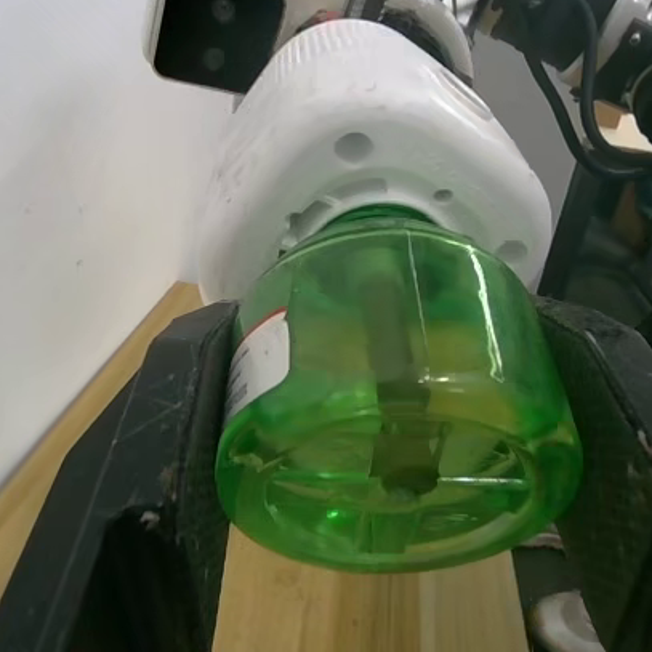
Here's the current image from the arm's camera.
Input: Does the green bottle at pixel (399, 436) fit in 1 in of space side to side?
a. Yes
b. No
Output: b
